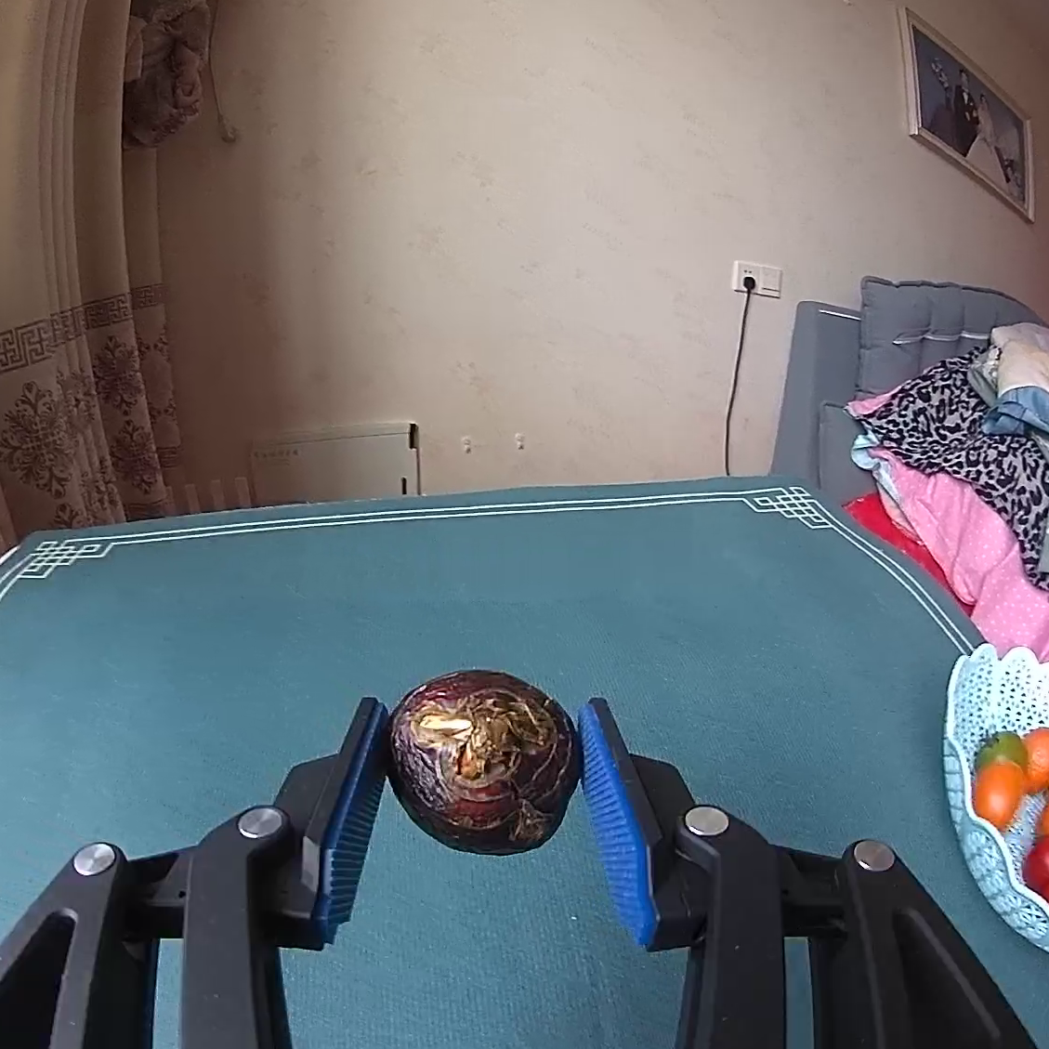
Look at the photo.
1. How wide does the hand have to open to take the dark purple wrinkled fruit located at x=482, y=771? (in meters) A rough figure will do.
0.04
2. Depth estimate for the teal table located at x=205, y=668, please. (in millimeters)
291
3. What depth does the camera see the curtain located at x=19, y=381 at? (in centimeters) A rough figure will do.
48
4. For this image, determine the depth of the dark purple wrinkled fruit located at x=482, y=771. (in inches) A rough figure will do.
4
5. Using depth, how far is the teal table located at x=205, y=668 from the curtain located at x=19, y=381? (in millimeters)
506
